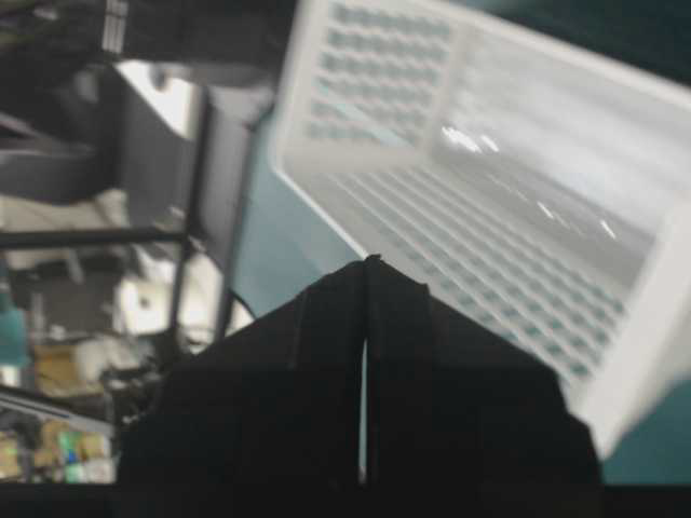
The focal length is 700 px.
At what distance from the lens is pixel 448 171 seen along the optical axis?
45.8cm

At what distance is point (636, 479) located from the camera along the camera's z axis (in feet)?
1.20

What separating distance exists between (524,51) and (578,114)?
0.06m

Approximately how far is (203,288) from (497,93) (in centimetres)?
47.9

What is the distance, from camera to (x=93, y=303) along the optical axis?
2.53 meters

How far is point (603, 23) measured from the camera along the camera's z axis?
365 mm

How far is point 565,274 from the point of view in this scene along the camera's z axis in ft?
1.24

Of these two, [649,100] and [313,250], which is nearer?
[649,100]

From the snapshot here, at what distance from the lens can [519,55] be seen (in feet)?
1.34

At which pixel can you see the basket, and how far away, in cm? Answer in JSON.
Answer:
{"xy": [475, 162], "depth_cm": 44.2}

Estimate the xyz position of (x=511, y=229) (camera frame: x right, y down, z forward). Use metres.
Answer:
(0.100, -0.023, 0.412)

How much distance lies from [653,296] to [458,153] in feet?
0.80

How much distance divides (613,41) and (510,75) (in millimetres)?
69

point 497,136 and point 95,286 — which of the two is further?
point 95,286

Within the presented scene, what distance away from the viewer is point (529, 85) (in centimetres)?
40.5

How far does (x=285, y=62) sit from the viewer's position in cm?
62.7

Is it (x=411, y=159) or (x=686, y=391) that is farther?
(x=411, y=159)

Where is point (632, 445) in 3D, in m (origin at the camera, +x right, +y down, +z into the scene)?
(0.151, 0.091, 0.363)
